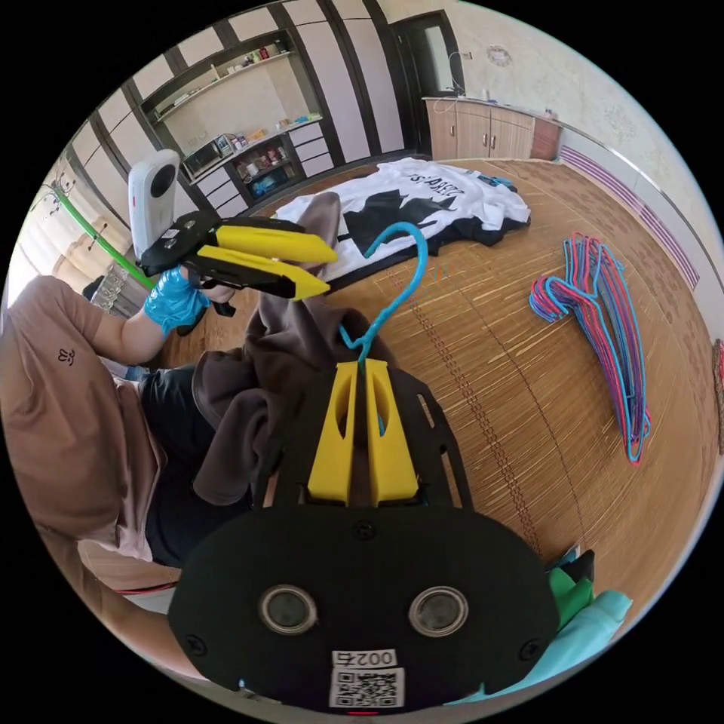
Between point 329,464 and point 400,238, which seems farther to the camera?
point 400,238

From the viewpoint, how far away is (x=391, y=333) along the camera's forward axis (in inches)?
15.13

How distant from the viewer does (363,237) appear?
0.505m

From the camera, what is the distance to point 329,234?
520mm

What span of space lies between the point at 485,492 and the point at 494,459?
5.2 cm

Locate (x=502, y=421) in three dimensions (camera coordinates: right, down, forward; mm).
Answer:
(220, 90, 289)

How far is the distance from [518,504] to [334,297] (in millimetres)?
523

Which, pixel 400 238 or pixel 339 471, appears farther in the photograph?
pixel 400 238

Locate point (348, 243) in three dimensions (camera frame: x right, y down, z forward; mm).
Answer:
(-45, -323, 508)

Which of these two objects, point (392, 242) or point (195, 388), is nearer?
point (195, 388)

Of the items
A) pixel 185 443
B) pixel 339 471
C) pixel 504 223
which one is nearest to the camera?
pixel 339 471

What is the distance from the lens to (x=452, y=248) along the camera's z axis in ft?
1.466

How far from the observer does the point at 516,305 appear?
35.9 centimetres

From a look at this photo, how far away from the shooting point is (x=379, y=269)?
17.94 inches

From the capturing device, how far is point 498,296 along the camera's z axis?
0.375 meters

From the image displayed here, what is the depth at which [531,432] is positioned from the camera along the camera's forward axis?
27.1cm

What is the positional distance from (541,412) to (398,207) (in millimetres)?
653

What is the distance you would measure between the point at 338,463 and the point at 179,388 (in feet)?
1.589

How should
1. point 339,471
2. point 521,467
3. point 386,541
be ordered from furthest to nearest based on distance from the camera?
point 521,467, point 339,471, point 386,541

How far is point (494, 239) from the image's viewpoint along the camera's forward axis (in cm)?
41.3

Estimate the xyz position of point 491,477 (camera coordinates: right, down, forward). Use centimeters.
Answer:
(19.3, 17.1, 26.2)

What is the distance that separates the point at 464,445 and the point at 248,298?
1804 millimetres

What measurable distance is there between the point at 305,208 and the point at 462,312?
2.282ft
